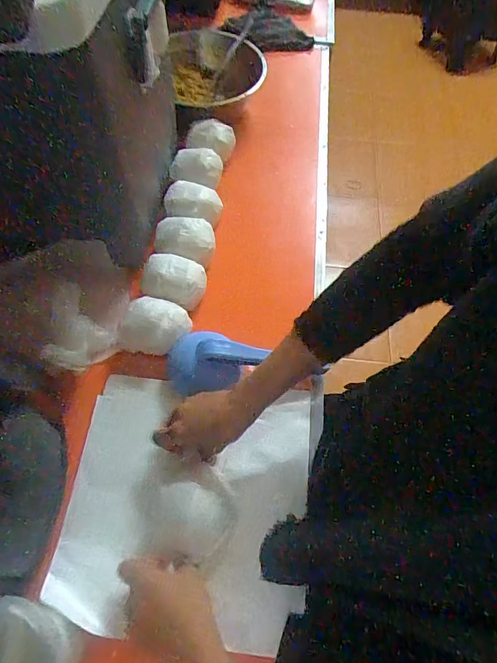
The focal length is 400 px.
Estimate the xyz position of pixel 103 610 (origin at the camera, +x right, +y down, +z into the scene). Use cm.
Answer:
(-14.2, 27.4, 39.8)

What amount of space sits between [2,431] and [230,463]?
0.26 metres

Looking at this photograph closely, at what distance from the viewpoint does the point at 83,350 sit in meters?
0.52

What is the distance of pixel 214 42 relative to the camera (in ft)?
2.57

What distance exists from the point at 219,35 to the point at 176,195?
404 millimetres

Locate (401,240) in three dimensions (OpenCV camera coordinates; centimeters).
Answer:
(12.5, -7.4, 32.9)

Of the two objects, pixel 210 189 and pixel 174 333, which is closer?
pixel 174 333

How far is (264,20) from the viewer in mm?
876

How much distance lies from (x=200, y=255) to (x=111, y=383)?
0.23 m

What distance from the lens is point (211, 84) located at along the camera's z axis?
32.56 inches

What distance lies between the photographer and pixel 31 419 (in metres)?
0.48

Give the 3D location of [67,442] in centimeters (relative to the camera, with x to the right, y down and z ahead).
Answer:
(-22.0, 13.5, 48.9)

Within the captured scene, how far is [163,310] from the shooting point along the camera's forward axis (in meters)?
0.53

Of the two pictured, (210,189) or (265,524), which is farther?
(210,189)

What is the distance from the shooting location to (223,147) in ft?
2.24

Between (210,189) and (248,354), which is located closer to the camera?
(248,354)

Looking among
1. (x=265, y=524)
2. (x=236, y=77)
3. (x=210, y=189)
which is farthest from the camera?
(x=236, y=77)

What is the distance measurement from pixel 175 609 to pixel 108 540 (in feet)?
0.35

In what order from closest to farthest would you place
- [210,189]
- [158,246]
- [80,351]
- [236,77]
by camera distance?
[80,351]
[158,246]
[210,189]
[236,77]

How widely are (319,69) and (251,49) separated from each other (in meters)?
0.18

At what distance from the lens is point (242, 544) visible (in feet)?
1.45

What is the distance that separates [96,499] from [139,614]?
136mm

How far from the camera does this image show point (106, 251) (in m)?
0.56
